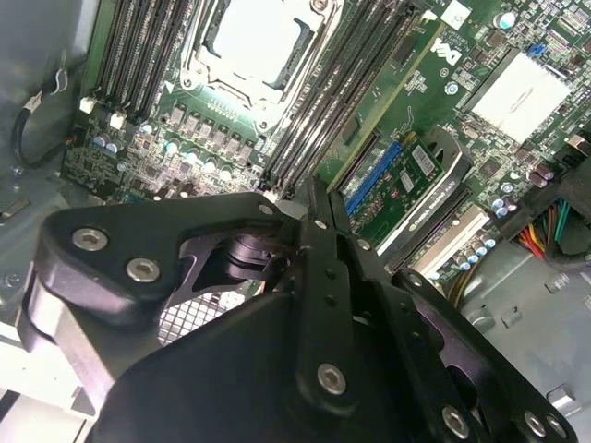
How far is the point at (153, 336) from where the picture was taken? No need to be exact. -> ~7 centimetres
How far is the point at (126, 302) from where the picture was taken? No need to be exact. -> ~7 centimetres
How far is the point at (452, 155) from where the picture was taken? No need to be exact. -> ~19 centimetres
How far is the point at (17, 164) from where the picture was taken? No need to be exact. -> ~22 centimetres
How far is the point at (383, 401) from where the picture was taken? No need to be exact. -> ~7 centimetres
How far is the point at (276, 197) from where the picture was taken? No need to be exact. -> ~26 centimetres
